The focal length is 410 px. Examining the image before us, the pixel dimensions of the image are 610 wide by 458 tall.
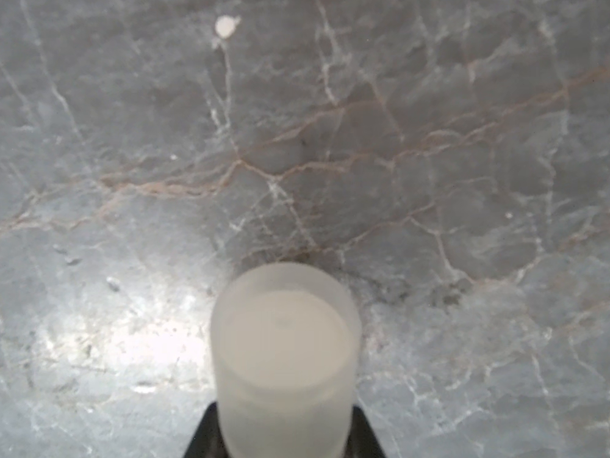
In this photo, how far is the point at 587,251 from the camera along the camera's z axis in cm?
10.3

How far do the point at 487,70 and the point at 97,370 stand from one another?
117mm

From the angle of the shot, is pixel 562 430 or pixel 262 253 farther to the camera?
pixel 562 430

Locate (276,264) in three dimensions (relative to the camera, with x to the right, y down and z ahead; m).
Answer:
(-0.007, 0.008, 0.100)

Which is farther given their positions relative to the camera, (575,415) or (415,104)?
(575,415)

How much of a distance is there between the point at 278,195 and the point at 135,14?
0.045 meters

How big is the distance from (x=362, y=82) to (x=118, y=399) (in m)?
0.102

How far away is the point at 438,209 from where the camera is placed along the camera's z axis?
96 mm

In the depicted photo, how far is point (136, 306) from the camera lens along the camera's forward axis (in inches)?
4.07

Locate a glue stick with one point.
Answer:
(285, 368)

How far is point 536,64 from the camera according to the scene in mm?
83

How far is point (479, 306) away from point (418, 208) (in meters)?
0.032

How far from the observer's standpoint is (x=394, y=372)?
0.383ft

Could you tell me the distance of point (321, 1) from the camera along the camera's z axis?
7.5 cm

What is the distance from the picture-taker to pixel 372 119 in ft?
0.283

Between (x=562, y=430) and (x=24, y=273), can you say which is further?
(x=562, y=430)

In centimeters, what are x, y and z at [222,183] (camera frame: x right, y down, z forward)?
(-1.9, -1.0, 9.0)

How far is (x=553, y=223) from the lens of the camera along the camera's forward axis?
0.326ft
